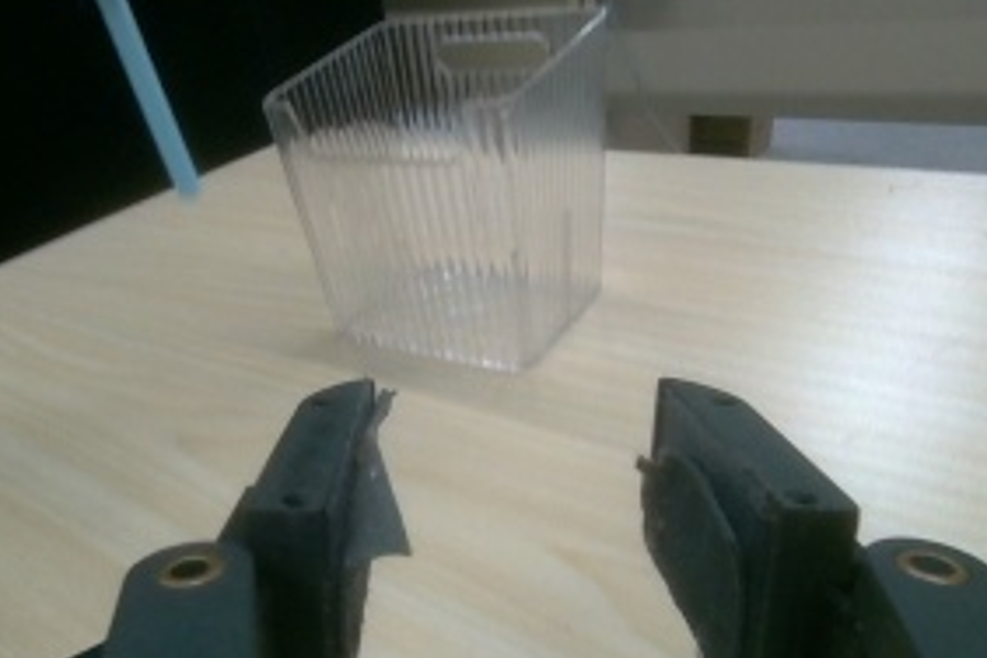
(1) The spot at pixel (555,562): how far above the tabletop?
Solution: Measured up from the tabletop, the spot at pixel (555,562) is at 0.0 cm.
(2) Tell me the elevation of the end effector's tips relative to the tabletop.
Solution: To bring its tips level with the tabletop, the hand must descend 9.7 cm.
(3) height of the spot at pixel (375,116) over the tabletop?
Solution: Relative to the tabletop, the height of the spot at pixel (375,116) is 8.3 cm.
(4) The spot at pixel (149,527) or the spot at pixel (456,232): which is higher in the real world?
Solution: The one that's higher is the spot at pixel (456,232).
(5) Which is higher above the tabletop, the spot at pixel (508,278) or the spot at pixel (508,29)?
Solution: The one that's higher is the spot at pixel (508,29).
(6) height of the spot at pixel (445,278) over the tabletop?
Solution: Measured up from the tabletop, the spot at pixel (445,278) is at 3.9 cm.
